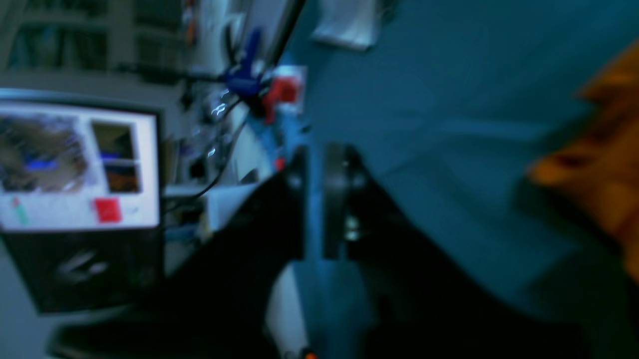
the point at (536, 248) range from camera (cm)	15.5
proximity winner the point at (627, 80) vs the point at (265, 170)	point at (627, 80)
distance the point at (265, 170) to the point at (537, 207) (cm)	51.2
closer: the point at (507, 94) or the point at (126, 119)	point at (507, 94)
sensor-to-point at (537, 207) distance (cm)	15.3
